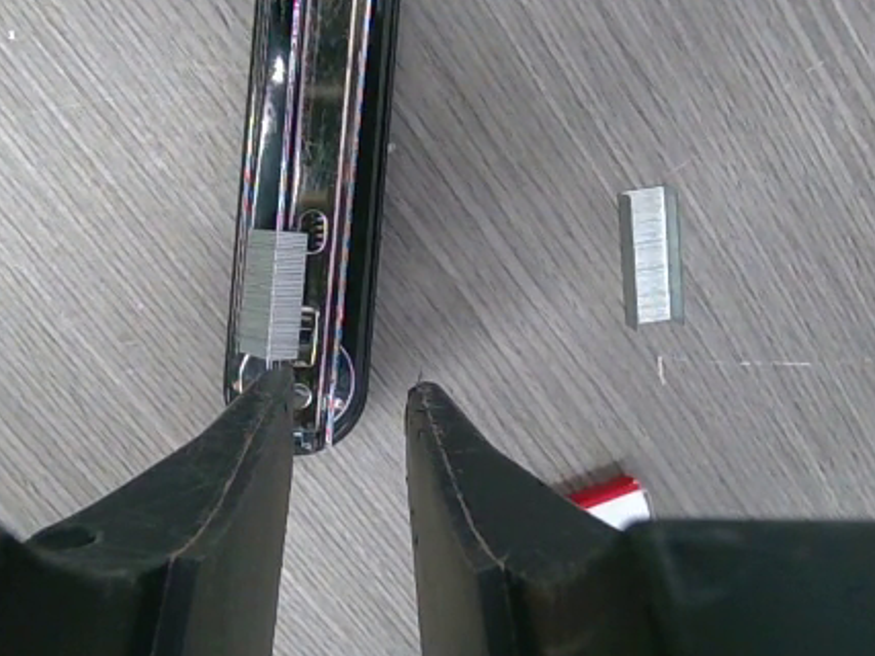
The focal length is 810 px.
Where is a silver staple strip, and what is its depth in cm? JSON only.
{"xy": [648, 210], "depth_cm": 20.6}
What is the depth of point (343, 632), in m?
0.227
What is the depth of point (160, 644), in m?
0.054
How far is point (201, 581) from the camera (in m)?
0.064
